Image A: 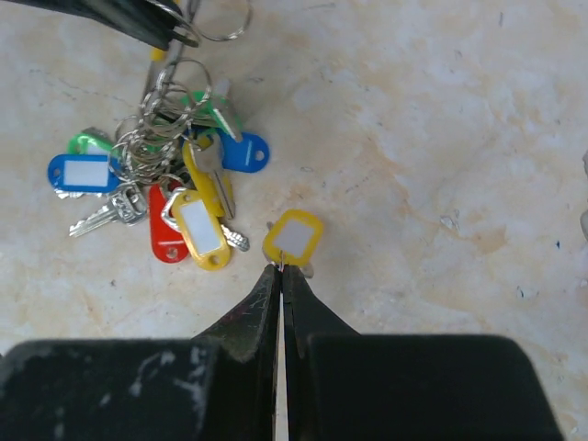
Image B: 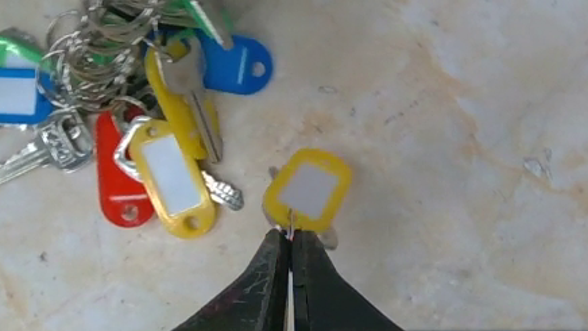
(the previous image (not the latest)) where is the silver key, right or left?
left
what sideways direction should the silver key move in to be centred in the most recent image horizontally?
right
